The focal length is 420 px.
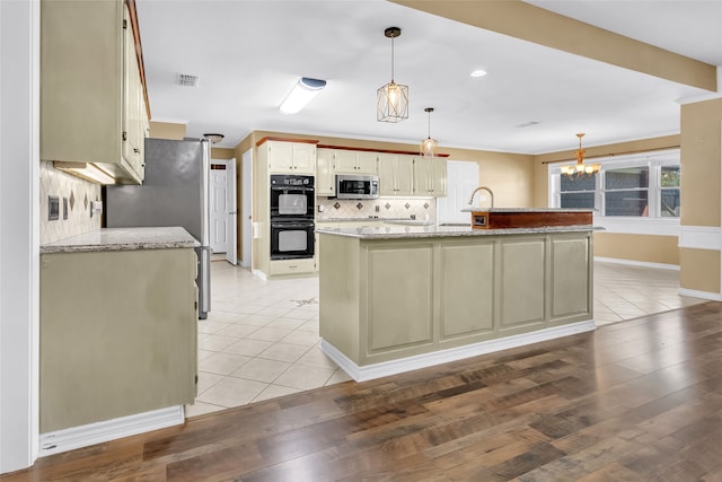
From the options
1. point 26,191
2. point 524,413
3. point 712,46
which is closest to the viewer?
point 26,191

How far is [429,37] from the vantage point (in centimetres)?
334

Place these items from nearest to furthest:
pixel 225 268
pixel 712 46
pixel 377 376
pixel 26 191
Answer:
pixel 26 191 < pixel 377 376 < pixel 712 46 < pixel 225 268

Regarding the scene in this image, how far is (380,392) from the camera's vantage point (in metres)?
2.42

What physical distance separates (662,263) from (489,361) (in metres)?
6.53

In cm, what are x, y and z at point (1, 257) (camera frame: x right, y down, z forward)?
(-138, 7, 161)

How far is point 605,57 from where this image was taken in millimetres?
3754

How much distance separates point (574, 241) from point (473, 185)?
5.54 meters

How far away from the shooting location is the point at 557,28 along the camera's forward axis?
3.47 m

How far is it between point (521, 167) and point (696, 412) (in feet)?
26.9

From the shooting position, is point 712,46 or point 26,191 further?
point 712,46

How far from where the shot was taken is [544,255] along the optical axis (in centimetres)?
333

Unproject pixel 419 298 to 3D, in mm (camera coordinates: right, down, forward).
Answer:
(383, 379, 2758)

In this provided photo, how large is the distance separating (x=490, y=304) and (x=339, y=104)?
3.47 meters

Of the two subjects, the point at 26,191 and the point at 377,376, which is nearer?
the point at 26,191

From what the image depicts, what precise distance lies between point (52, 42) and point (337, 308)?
2057 millimetres

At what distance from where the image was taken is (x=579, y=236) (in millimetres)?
3549

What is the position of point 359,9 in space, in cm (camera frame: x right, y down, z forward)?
(-1, -161, 291)

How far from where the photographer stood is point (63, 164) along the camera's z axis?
6.92ft

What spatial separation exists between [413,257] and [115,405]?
179cm

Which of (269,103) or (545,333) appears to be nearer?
(545,333)

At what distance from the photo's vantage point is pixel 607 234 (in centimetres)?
848

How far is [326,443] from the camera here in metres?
1.88
